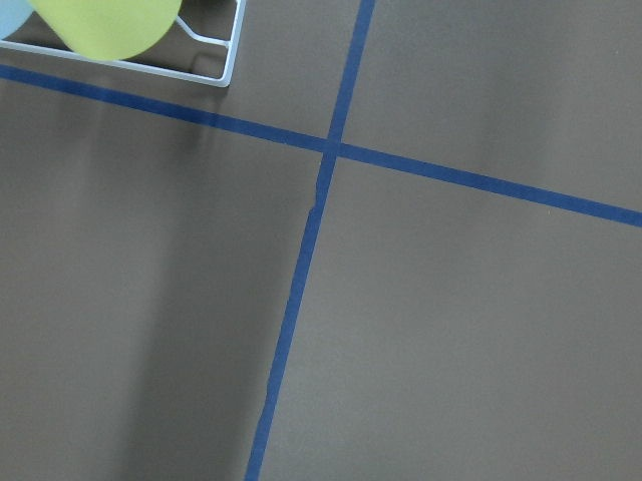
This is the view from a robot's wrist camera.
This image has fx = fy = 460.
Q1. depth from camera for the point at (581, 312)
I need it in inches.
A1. 12.7 in

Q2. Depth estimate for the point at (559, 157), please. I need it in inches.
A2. 12.6 in

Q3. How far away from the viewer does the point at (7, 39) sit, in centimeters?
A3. 33.7 cm

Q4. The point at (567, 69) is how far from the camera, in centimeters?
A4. 31.8 cm

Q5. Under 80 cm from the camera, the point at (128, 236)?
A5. yes

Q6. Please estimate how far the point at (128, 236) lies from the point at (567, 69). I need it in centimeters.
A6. 33.2 cm

